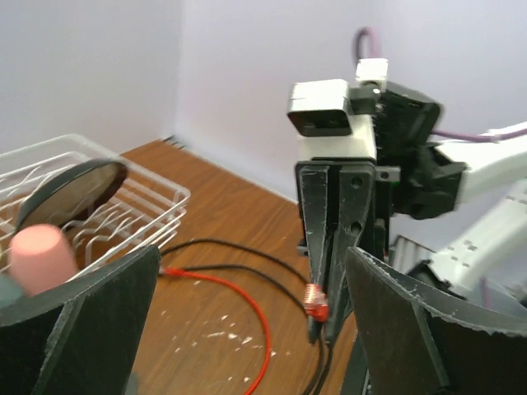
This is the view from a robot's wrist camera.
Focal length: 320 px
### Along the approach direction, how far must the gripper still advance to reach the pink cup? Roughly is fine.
133mm

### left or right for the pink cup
left

